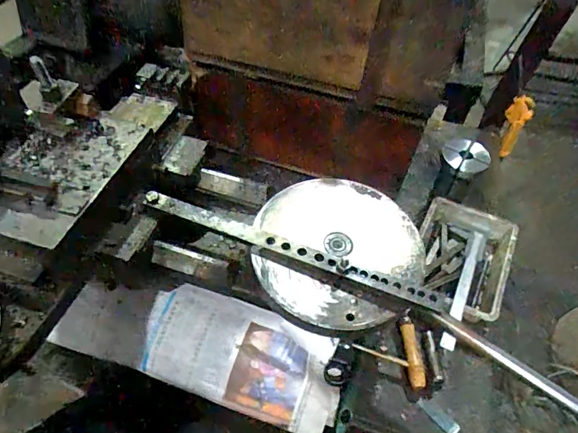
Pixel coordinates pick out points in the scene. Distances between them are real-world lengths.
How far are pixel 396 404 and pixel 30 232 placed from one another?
1.413ft

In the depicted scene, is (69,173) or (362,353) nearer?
(69,173)

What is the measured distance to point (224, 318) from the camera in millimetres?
503

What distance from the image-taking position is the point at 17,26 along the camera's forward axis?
0.672m

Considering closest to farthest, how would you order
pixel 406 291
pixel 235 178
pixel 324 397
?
pixel 406 291, pixel 324 397, pixel 235 178

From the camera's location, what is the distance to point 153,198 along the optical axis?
45.9 centimetres

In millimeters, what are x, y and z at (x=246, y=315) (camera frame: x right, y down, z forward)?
(-52, 120, 504)

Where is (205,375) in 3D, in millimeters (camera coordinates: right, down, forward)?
(-97, 185, 484)

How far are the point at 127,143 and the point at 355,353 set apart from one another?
363mm

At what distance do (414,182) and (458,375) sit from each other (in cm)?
30.4

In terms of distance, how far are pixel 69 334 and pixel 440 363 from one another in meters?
0.457

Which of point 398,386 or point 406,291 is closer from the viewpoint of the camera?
point 406,291

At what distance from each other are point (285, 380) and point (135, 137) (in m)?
0.321

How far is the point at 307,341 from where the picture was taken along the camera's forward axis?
1.686ft

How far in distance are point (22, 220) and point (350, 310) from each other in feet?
1.039

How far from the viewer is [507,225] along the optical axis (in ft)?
1.997

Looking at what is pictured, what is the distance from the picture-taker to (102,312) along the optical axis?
0.506 meters

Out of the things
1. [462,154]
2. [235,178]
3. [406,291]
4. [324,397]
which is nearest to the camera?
[406,291]

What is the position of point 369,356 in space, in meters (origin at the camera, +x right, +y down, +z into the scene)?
(0.098, 0.172, 0.510)

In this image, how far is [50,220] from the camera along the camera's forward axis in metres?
0.383

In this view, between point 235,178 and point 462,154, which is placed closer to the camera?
point 235,178

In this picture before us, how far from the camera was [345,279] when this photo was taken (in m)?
0.421

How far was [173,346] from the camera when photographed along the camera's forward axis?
0.493 m
